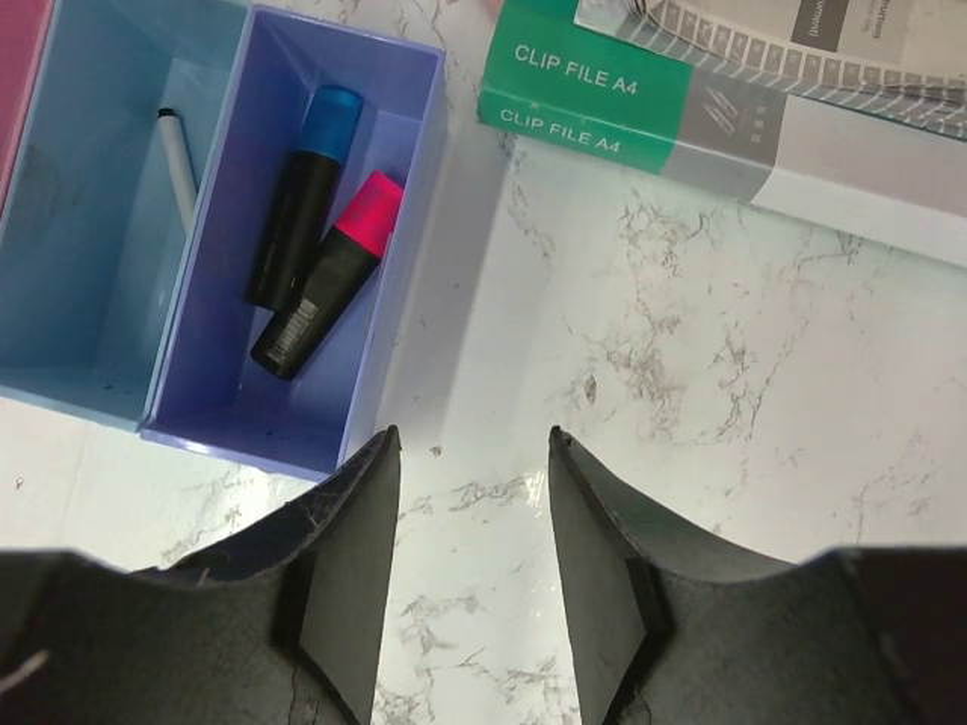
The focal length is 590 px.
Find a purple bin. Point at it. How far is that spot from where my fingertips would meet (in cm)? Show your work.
Where the fingertips would meet: pixel (473, 446), depth ≈ 14.9 cm
Purple bin: pixel (219, 407), depth ≈ 27.2 cm
Ahead = object depth - fingertip depth = 27.2 - 14.9 = 12.3 cm
Right of the fingertips ≈ -11.8 cm
Down from the fingertips ≈ -0.1 cm
Total distance = sqrt(ahead^2 + right^2 + down^2) = sqrt(12.3^2 + (-11.8)^2 + (-0.1)^2) = 17.0 cm
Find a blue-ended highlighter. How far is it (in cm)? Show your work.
Location: (307, 185)
Edges: (267, 307), (339, 87)
Size in the image = sqrt((339 - 267)^2 + (307 - 87)^2) = 231 px
Actual size ≈ 10.5 cm
Depth = focal length * actual size / size in the image = 590 * 10.5 / 231 = 26.8 cm
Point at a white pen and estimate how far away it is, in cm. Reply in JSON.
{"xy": [173, 135], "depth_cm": 28.2}
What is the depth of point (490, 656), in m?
0.289
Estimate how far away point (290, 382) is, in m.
0.287
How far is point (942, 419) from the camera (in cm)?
28.2
